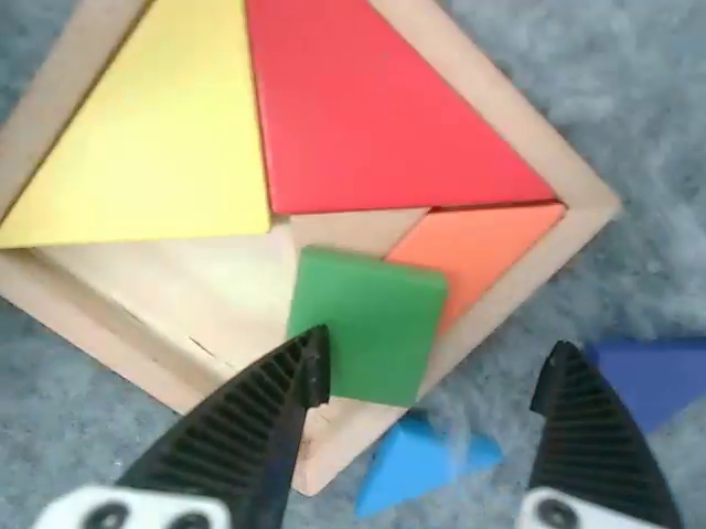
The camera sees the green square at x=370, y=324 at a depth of twelve centimetres.
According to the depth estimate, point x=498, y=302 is thirteen centimetres from the camera.
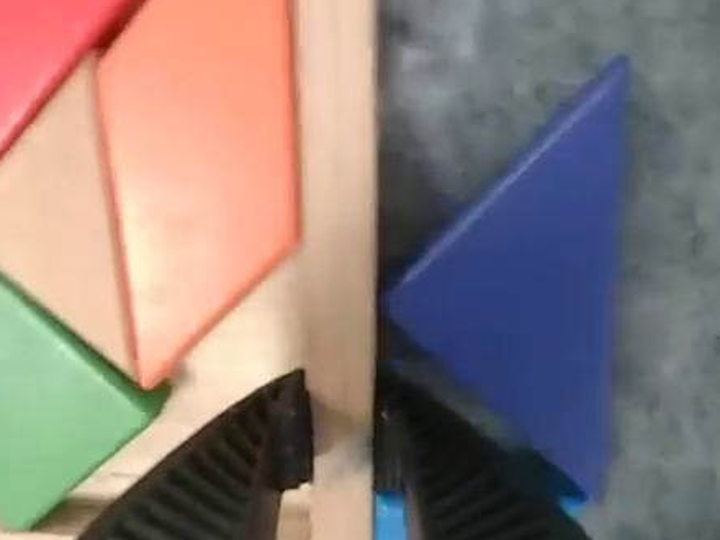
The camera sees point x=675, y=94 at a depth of ten centimetres.
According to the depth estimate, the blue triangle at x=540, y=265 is eleven centimetres from the camera.
